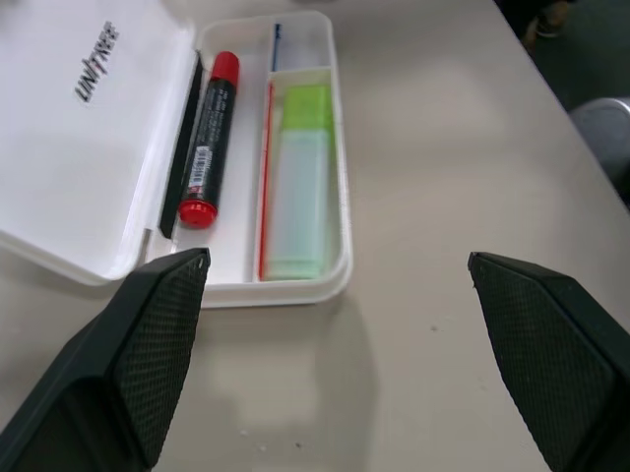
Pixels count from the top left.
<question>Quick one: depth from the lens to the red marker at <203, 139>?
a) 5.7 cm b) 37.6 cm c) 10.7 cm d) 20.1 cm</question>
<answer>d</answer>
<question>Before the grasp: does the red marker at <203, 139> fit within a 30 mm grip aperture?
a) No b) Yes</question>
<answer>b</answer>
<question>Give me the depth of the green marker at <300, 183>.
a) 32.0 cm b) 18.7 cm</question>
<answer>b</answer>
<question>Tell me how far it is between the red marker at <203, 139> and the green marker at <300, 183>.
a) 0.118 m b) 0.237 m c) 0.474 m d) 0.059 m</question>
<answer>d</answer>
